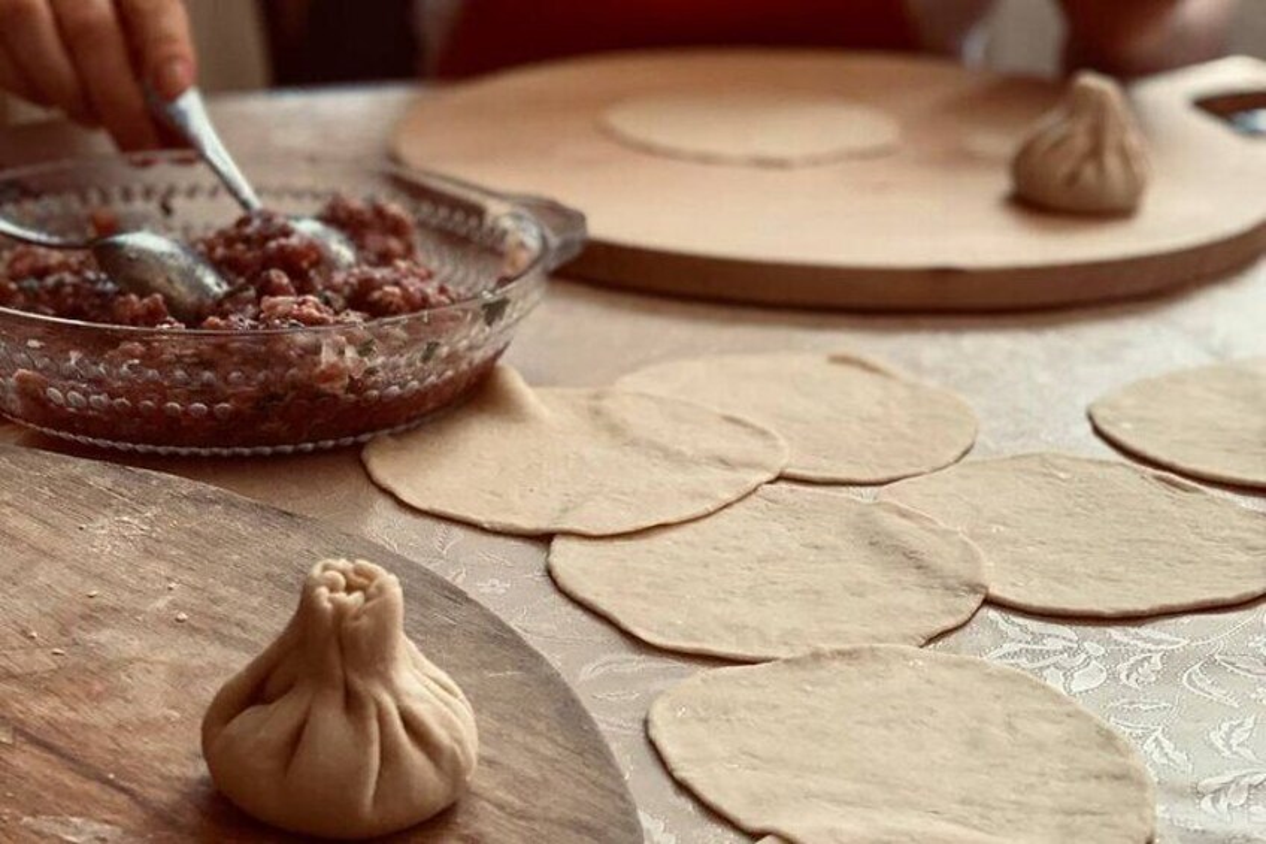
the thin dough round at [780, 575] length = 11.8 centimeters
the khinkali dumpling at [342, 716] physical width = 6.3 centimeters
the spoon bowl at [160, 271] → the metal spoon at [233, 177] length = 10.7 centimeters
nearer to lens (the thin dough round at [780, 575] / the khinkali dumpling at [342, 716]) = the khinkali dumpling
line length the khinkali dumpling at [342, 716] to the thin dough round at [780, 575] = 15.9 centimeters
